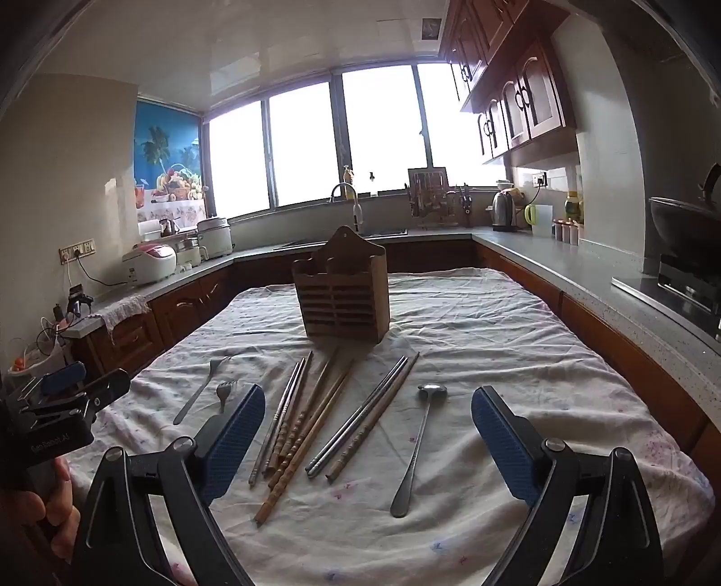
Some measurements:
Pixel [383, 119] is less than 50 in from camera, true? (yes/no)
no
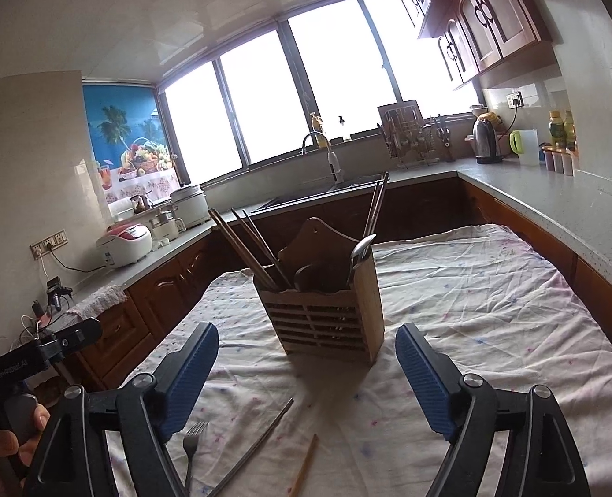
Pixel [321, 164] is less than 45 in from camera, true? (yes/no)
no
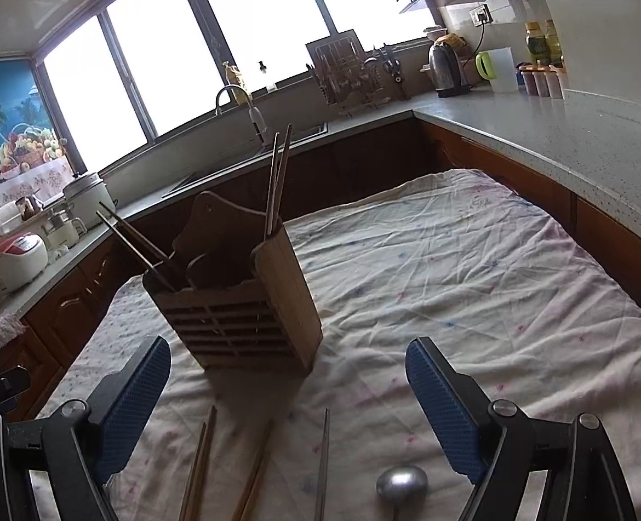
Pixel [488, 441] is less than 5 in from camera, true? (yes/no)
yes
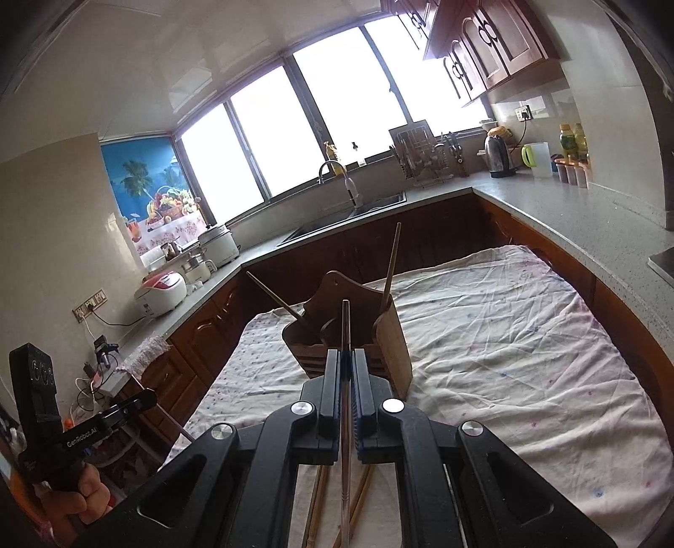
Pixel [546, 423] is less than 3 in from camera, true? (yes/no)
no
